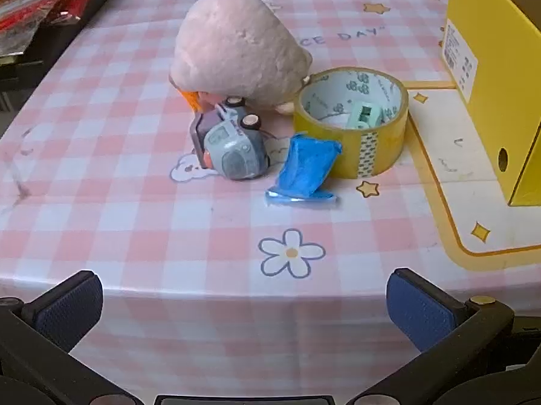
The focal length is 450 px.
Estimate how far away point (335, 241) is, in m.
0.279
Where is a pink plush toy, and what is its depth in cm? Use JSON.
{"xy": [233, 47], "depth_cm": 29.1}
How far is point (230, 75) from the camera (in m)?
0.301
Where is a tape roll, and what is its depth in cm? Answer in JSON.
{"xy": [327, 101], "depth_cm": 36.6}
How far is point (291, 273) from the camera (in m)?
0.265
